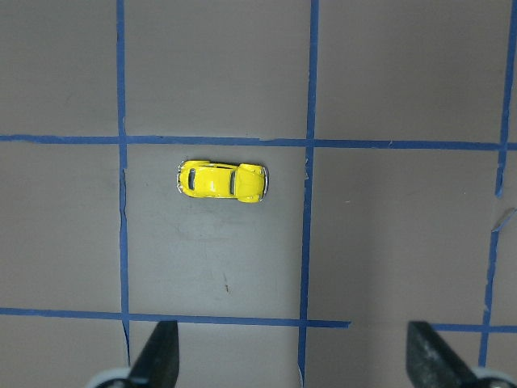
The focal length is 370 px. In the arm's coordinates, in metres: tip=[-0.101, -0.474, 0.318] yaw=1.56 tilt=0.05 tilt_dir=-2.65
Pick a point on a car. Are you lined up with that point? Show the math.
Car: at (222, 179)
Going straight down, the gripper lands at: (279, 222)
Error right in the image ≈ -0.067 m
Error up in the image ≈ 0.059 m
Image right, in the arm's axes = (cos(yaw), sin(yaw)) = (cos(1.56), sin(1.56)) = (0.011, 1.000)
Image up, in the arm's axes = (-sin(yaw), cos(yaw)) = (-1.000, 0.011)
Move = error right × image right + error up × image up = -0.067 × (0.011, 1.000) + 0.059 × (-1.000, 0.011) = (-0.060, -0.066) m
Target = tip + move = (-0.101, -0.474) + (-0.060, -0.066) = (-0.161, -0.540) m
Length of the move = √((-0.060)² + (-0.066)²) = 0.089 m
Lined up (within 0.02 m)? 0.089 ≥ 0.02, so no
